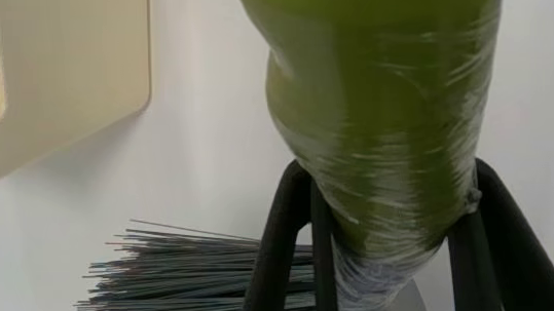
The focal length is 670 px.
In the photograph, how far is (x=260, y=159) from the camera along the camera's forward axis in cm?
32.1

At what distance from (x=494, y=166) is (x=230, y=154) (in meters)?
0.127

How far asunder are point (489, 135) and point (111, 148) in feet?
0.653

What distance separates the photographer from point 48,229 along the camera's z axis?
40.8 cm

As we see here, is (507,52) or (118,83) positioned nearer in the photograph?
(507,52)

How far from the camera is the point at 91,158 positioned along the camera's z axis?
37.2 centimetres

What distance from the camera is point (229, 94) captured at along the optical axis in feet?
1.039

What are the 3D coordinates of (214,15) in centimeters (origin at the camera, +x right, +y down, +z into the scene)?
(-2.7, -6.2, 30.6)

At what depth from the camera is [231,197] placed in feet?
1.104

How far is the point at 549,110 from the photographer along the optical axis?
25.0cm

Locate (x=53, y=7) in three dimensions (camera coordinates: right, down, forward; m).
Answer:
(-0.081, -0.054, 0.258)

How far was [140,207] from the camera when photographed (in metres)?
0.367

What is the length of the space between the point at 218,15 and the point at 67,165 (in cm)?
13.7

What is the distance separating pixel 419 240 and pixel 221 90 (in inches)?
8.72

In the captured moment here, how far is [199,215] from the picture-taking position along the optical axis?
0.350 metres

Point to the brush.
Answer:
(374, 29)
